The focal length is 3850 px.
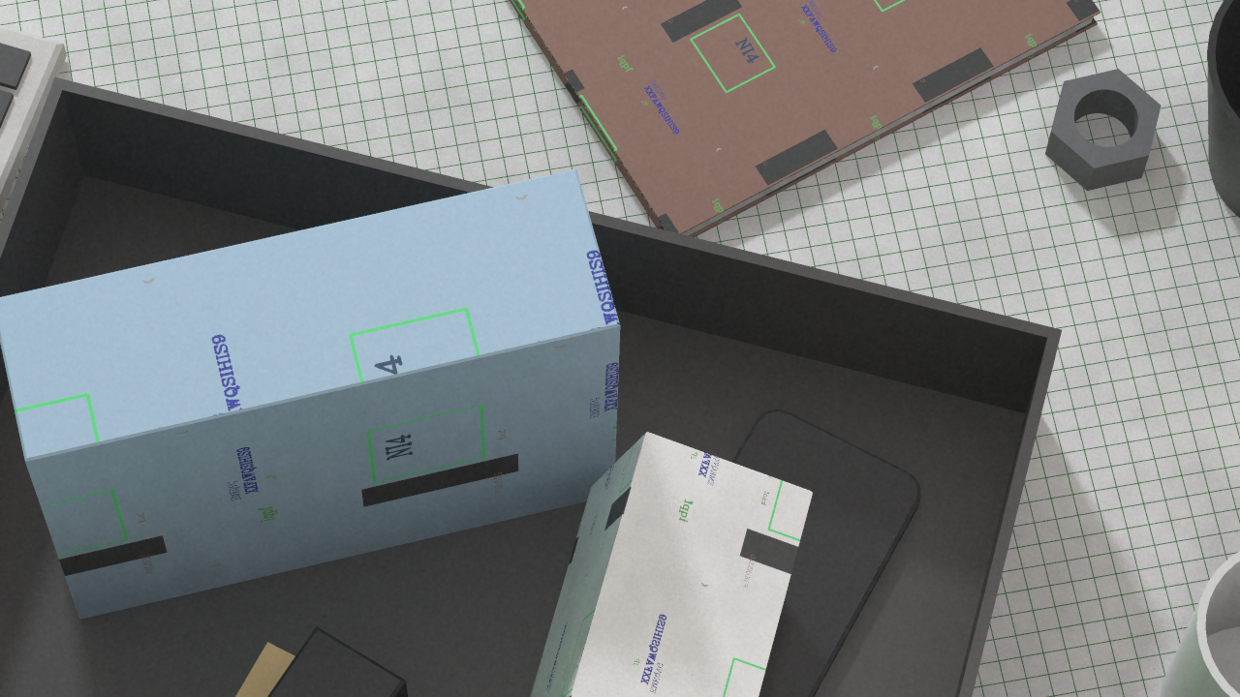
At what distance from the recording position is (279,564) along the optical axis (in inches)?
55.49

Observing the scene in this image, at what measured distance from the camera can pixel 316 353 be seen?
1280mm

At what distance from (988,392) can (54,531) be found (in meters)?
0.354

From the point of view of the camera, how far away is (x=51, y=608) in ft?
4.630

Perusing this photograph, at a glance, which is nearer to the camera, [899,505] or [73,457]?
[73,457]

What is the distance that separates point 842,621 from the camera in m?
1.405

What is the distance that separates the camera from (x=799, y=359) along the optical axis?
145.5cm

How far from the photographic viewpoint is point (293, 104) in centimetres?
149.8

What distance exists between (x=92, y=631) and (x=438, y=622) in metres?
0.126

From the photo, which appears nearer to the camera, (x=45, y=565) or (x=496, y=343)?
(x=496, y=343)

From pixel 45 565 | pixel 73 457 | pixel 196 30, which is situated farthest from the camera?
pixel 196 30

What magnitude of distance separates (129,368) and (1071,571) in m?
0.370

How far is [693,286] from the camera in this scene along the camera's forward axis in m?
1.423

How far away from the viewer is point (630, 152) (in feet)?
4.854

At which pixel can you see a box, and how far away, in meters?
[317,392], 1.275 meters

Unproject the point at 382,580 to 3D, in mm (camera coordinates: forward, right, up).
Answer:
(1417, -88, -85)

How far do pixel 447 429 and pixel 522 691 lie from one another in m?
0.122

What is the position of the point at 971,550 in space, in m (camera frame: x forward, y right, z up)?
(1.425, 0.130, -0.075)
